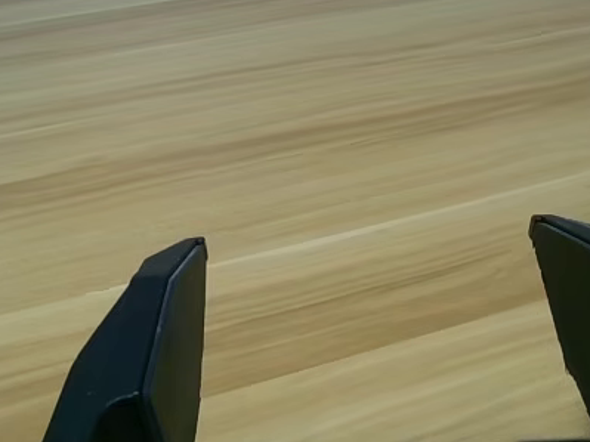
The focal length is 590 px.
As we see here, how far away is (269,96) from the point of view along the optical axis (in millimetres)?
409

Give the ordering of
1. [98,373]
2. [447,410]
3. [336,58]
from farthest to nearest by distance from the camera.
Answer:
[336,58], [447,410], [98,373]

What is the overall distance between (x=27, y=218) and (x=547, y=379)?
272mm

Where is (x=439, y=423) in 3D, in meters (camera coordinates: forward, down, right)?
(0.216, 0.075, 0.054)

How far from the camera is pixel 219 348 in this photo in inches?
9.81

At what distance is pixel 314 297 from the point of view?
267mm

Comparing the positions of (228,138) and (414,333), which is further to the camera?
(228,138)

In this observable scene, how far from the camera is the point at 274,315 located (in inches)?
10.27

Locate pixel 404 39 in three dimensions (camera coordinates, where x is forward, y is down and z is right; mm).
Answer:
(466, -145, 87)

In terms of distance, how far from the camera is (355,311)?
0.260 m

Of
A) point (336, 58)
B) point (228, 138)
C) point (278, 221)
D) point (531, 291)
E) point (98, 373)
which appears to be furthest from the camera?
point (336, 58)

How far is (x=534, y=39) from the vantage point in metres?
0.456

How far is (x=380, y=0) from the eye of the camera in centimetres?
52.8

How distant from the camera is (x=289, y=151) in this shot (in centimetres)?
35.8

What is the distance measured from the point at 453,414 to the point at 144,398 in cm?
17.0

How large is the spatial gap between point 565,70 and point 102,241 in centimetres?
33.7

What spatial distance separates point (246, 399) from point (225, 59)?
0.301m

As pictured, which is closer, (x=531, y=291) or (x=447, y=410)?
(x=447, y=410)

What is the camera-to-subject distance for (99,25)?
51.5 cm

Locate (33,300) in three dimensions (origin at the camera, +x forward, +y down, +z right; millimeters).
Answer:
(275, 38, -123)

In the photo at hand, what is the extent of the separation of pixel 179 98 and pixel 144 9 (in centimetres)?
17.6

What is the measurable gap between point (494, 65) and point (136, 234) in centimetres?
28.6
